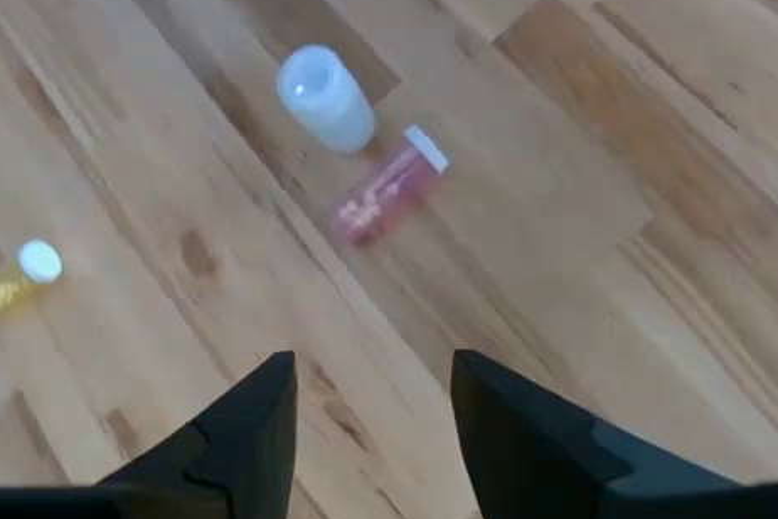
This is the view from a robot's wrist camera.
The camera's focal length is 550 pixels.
Prompt: Should a person facing the camera turn left to look at the pale yellow bottle seen at (29, 272)?
Response: No.

Prompt: If the pale yellow bottle seen at (29, 272) were nudged slightly to the right in the image, would the gap between it and the pink bottle seen at (389, 191) in the photo shrink?
Response: Yes.

Prompt: In a coordinate system for this image where y increases upward, would the pale yellow bottle seen at (29, 272) get a higher y value than the pink bottle seen at (389, 191)?
Response: No.

